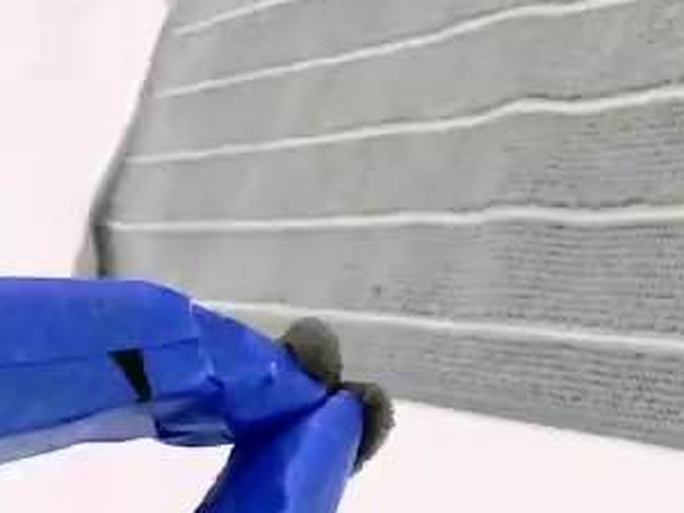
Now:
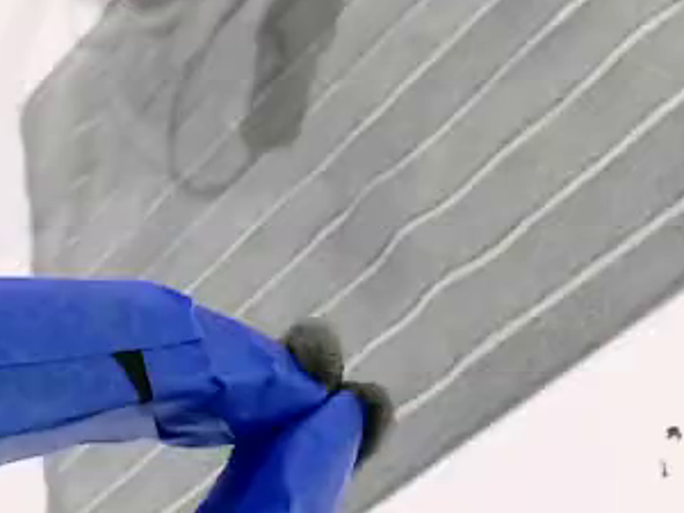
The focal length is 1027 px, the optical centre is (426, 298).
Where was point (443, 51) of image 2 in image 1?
out of view
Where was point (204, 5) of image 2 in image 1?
out of view
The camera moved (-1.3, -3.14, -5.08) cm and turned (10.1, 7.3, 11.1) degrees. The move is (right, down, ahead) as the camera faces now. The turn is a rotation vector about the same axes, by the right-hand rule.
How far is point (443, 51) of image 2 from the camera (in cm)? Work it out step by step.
Match in image 1: out of view, so can't triangulate
Depth ≈ 31.4 cm
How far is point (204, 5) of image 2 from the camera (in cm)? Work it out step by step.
Match in image 1: out of view, so can't triangulate
Depth ≈ 43.2 cm
